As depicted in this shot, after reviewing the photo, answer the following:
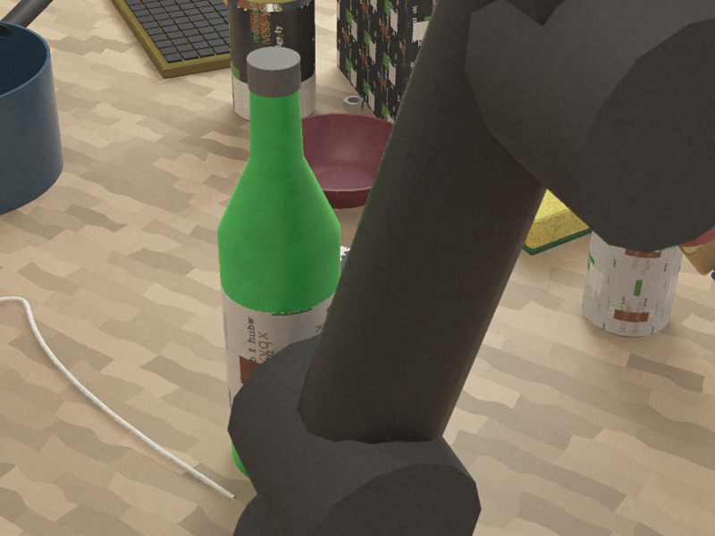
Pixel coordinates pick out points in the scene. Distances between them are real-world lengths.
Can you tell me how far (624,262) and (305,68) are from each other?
440 mm

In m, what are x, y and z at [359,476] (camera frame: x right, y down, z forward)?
(0.001, 0.108, 0.603)

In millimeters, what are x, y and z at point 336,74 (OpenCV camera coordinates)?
(-24, -218, 1313)

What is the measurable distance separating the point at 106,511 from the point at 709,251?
1.384ft

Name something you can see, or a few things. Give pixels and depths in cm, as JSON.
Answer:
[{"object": "nut", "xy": [353, 104], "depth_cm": 123.3}]

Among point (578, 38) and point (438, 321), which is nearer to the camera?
point (578, 38)

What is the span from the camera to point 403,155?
563 mm

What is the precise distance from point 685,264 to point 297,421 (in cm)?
49.8

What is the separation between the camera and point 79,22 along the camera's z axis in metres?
1.420

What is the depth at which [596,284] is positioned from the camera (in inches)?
36.14

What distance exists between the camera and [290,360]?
26.67 inches

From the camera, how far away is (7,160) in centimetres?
104.5

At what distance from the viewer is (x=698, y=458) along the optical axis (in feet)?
2.698

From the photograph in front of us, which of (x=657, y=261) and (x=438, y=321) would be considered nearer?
(x=438, y=321)

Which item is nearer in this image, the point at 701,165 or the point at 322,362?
the point at 701,165

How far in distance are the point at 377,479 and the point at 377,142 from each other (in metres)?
0.585

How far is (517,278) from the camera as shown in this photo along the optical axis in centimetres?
99.7

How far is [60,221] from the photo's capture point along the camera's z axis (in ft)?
3.476
